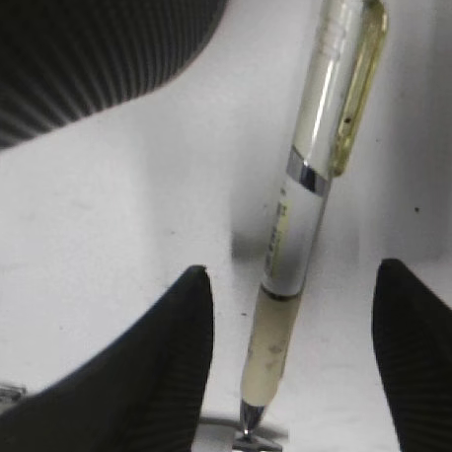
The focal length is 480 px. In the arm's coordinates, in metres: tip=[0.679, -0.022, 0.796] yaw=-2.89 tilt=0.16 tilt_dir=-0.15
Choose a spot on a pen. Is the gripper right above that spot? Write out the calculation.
Pen: pixel (353, 22)
Going straight down, the gripper lands at: (299, 271)
Offset right in the image ≈ 0.011 m
Offset up in the image ≈ 0.064 m
Image right, in the arm's axes = (cos(yaw), sin(yaw)) = (cos(-2.89), sin(-2.89)) = (-0.969, -0.249)
Image up, in the arm's axes = (-sin(yaw), cos(yaw)) = (0.249, -0.969)
Move = offset right * image right + offset up * image up = 0.011 * (-0.969, -0.249) + 0.064 * (0.249, -0.969) = (0.005, -0.065) m
Goal = tip + move = (0.679, -0.022) + (0.005, -0.065) = (0.684, -0.087) m
Distance to move = sqrt(0.005^2 + (-0.065)^2) = 0.065 m
Lined up (within 0.02 m)? 0.065 >= 0.02, so no
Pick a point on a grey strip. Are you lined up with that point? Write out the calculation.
Grey strip: pixel (299, 170)
Going straight down, the gripper lands at: (299, 271)
Offset right in the image ≈ -0.001 m
Offset up in the image ≈ 0.028 m
Image right, in the arm's axes = (cos(yaw), sin(yaw)) = (cos(-2.89), sin(-2.89)) = (-0.969, -0.249)
Image up, in the arm's axes = (-sin(yaw), cos(yaw)) = (0.249, -0.969)
Move = offset right * image right + offset up * image up = -0.001 * (-0.969, -0.249) + 0.028 * (0.249, -0.969) = (0.008, -0.027) m
Goal = tip + move = (0.679, -0.022) + (0.008, -0.027) = (0.687, -0.049) m
Distance to move = sqrt(0.008^2 + (-0.027)^2) = 0.028 m
Lined up (within 0.02 m)? 0.028 >= 0.02, so no
